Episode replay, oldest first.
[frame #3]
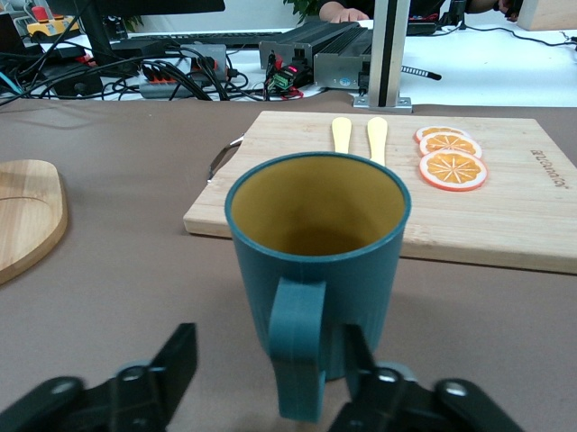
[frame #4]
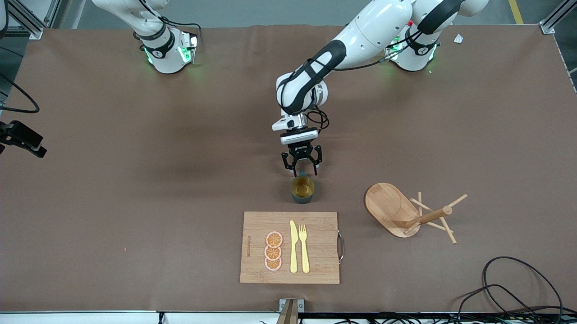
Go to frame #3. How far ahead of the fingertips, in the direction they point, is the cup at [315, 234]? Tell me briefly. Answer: Something like 5.4 cm.
